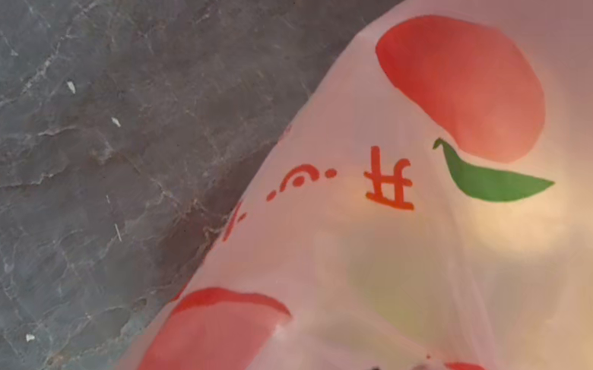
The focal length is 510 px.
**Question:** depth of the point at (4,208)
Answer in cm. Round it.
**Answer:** 33 cm

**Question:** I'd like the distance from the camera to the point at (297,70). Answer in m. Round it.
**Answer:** 0.25 m

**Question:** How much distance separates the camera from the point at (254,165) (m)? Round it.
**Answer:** 0.28 m

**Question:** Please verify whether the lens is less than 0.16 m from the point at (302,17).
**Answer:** no

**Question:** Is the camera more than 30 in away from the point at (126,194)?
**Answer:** no

